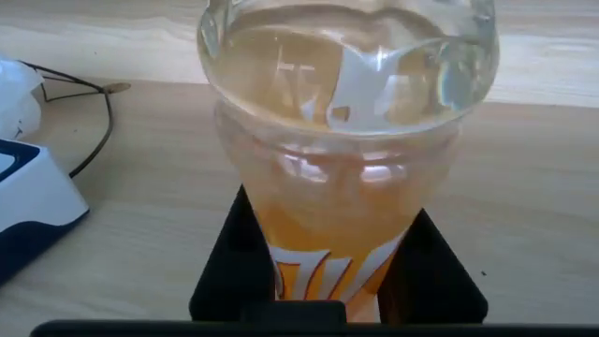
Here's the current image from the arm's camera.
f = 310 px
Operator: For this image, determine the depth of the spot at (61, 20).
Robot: 55.2 cm
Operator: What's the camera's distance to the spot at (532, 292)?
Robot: 21.4 cm
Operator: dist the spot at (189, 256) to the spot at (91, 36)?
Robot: 52.6 cm
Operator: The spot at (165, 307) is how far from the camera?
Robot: 21.1 cm
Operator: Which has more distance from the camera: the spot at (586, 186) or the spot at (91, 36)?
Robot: The spot at (91, 36)
